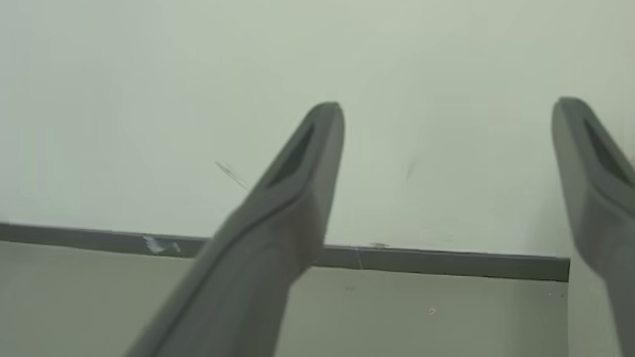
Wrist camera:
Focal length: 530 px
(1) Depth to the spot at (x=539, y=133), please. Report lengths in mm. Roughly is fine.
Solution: roughly 545 millimetres
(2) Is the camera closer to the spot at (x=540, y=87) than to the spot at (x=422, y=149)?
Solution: yes
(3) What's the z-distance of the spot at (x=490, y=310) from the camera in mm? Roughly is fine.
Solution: roughly 700 millimetres
